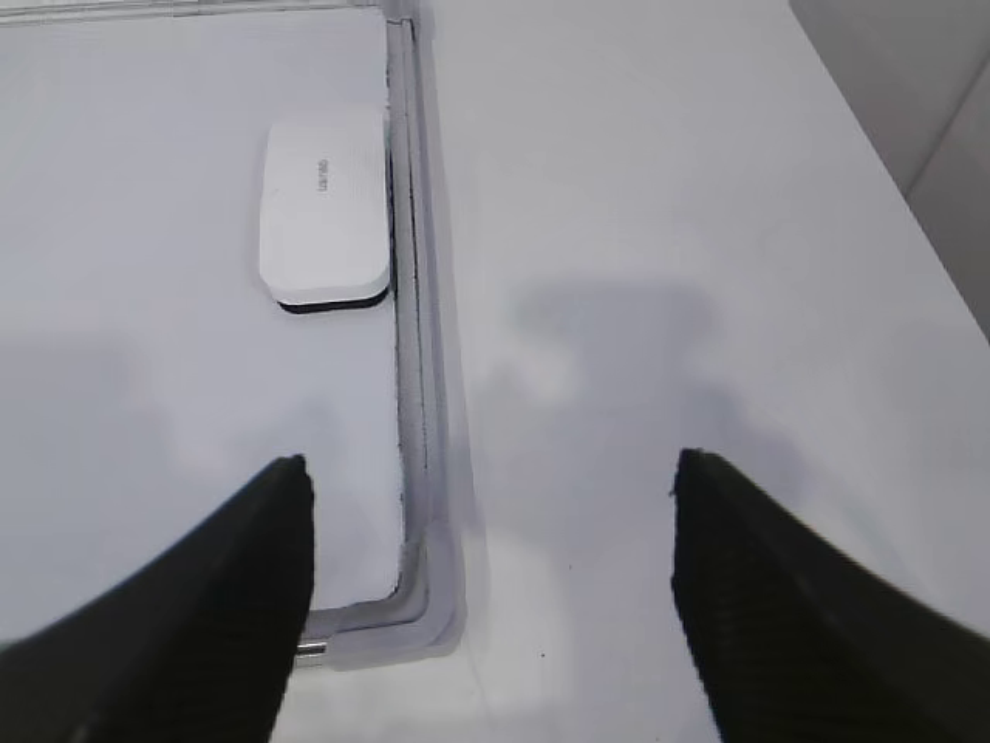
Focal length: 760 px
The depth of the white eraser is 40 centimetres.
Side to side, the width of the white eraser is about 6 centimetres.
